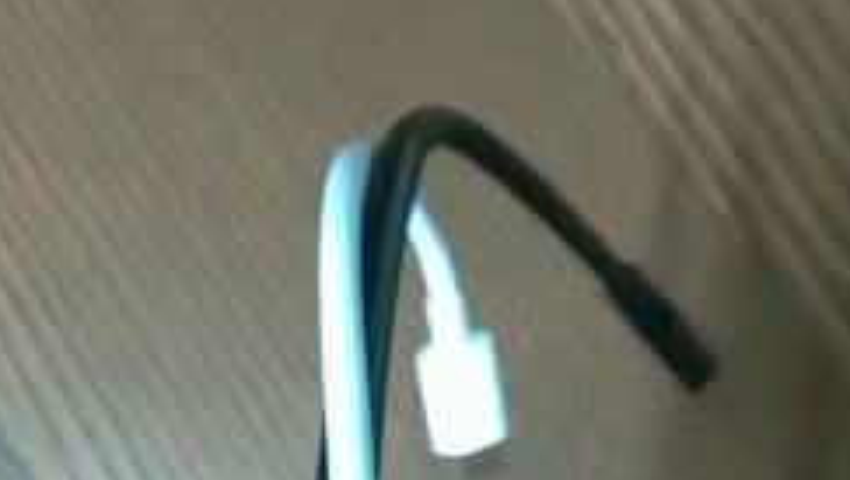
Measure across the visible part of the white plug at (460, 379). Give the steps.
Real size ≈ 3.4 cm
Edges: (454, 329), (471, 458)
Apparent size = sqrt((471 - 454)^2 + (458 - 329)^2) = 130 px
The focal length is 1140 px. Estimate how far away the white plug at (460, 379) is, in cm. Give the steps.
Depth = focal length * real size / apparent size = 1140 * 3.4 / 130 = 29.8 cm
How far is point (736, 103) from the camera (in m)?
0.308
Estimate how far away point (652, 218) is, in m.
0.305
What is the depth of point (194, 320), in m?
0.309
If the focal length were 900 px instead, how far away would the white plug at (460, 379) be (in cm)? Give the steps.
Depth = focal length * real size / apparent size = 900 * 3.4 / 130 = 23.5 cm
